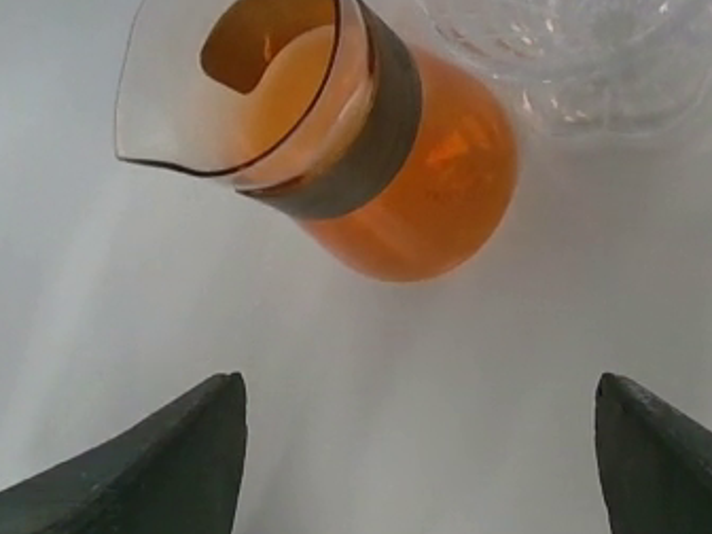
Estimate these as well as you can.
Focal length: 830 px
**Estimate depth: the spot at 58,246. (in millimetres) Roughly is fine. Tell me briefly.**
Around 426mm.

**Which has the lower depth value, the spot at 422,170 or the spot at 41,242? Tell me briefly.**
The spot at 422,170, by the look of it.

**Identify whichever of the spot at 380,420 and the spot at 704,270 lies farther from the camera. Tell me briefly.**
The spot at 380,420.

**Distance, the spot at 422,170 to the spot at 380,420 in millimetres? Roughly is fine. Tell me briefly.**
Around 110mm.

**Is the spot at 333,123 more remote from the camera than the spot at 397,212?**
no

